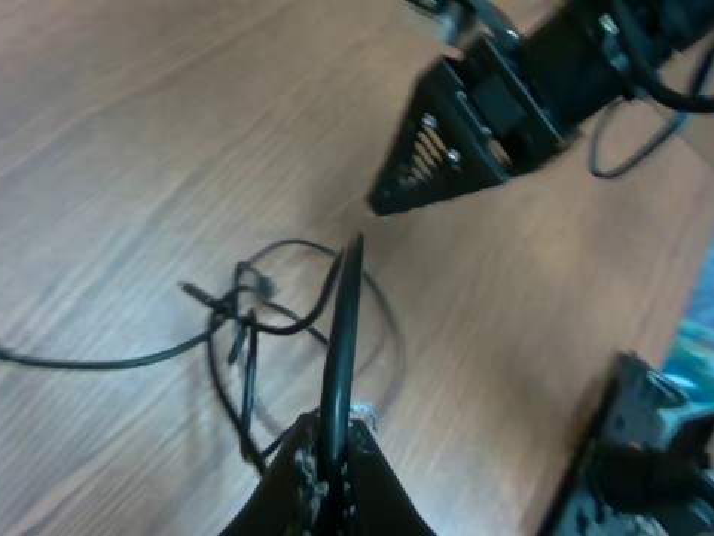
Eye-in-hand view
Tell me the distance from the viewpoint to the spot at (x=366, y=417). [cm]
Roughly 44.9 centimetres.
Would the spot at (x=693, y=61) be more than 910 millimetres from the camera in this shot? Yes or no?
no
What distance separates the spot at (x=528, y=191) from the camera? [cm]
Around 62.0 centimetres.
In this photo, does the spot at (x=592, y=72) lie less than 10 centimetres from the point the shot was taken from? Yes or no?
no
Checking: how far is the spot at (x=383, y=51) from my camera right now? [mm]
Close to 600 millimetres.
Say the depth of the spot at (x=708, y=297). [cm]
Estimated at 95.4 centimetres.
